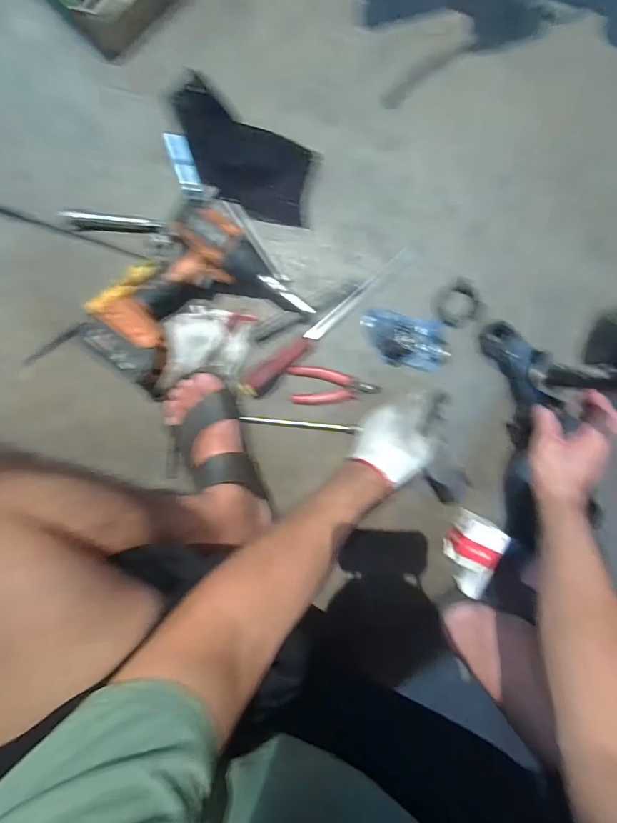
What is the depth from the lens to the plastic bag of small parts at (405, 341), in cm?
56.9
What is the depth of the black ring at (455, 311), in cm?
56.9
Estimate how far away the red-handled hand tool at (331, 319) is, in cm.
57.4
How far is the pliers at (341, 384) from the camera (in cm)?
58.9
